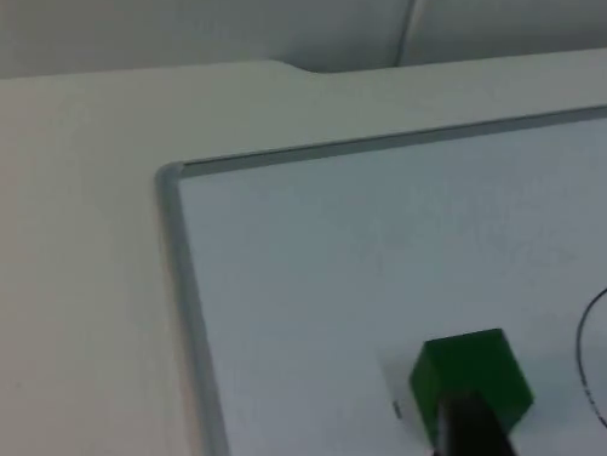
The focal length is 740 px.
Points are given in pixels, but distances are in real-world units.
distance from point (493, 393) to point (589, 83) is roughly 15 inches
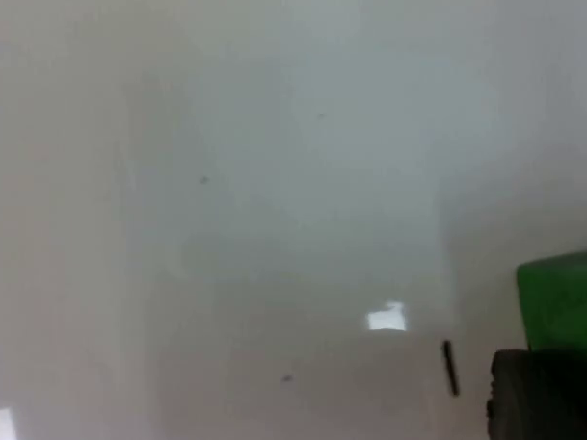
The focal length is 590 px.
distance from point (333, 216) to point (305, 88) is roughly 1 inch
